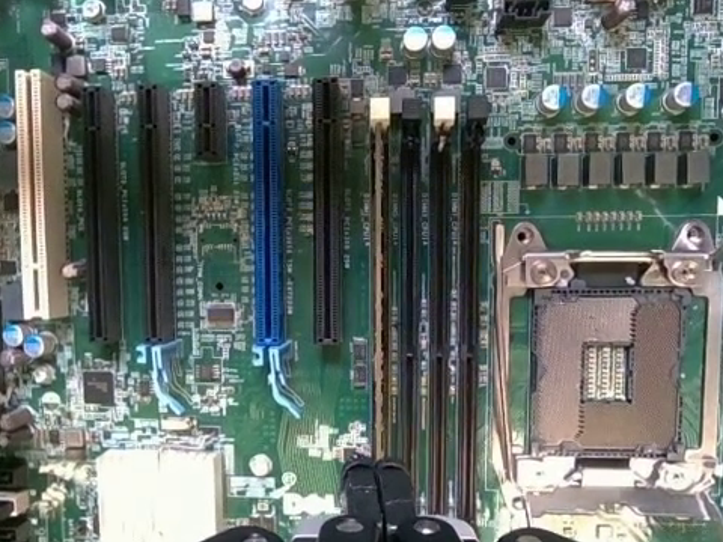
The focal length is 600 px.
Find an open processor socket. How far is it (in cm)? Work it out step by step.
Location: (609, 357)
Opposite edges: (609, 252), (609, 502)
Span in pixels = 502 − 252 = 250 px
Real span ≈ 8.5 cm
Depth = focal length × real span ÷ span in pixels = 600 × 8.5 ÷ 250 = 20.4 cm
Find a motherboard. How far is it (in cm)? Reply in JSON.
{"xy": [222, 244], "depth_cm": 21.4}
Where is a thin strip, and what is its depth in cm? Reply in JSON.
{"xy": [380, 273], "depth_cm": 20.7}
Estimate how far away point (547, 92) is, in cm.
19.3
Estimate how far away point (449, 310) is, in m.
0.21
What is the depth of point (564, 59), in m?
0.20
